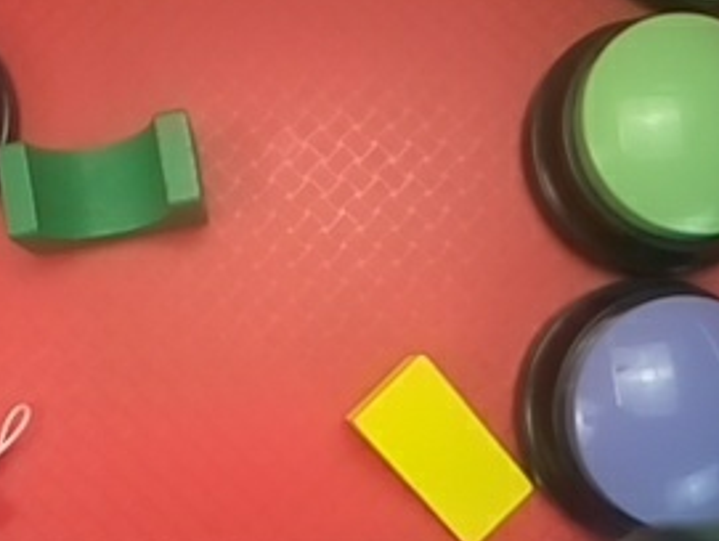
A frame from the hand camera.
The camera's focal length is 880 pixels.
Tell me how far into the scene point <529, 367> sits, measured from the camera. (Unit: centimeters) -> 29.6 cm
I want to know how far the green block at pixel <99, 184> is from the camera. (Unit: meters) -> 0.276 m
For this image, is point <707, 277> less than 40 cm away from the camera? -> yes
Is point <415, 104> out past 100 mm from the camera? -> yes
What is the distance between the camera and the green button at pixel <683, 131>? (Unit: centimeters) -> 27.7 cm
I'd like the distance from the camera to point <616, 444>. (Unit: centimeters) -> 26.9 cm
